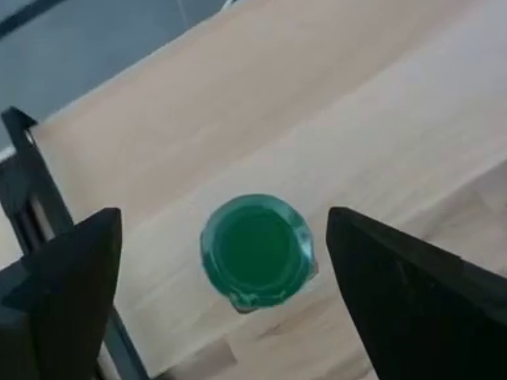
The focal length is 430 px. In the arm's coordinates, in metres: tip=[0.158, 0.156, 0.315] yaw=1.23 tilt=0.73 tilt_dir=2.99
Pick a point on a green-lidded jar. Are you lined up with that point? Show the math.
Green-lidded jar: at (255, 250)
Going straight down, the gripper lands at: (244, 260)
Error right in the image ≈ 0.004 m
Error up in the image ≈ 0.004 m
Image right, in the arm's axes = (cos(yaw), sin(yaw)) = (cos(1.23), sin(1.23)) = (0.334, 0.942)
Image up, in the arm's axes = (-sin(yaw), cos(yaw)) = (-0.942, 0.334)
Move = error right · image right + error up · image up = 0.004 · (0.334, 0.942) + 0.004 · (-0.942, 0.334) = (-0.002, 0.005) m
Goal = tip + move = (0.158, 0.156) + (-0.002, 0.005) = (0.156, 0.161) m
Length of the move = √((-0.002)² + 0.005²) = 0.005 m
Lined up (within 0.02 m)? 0.005 < 0.02, so yes
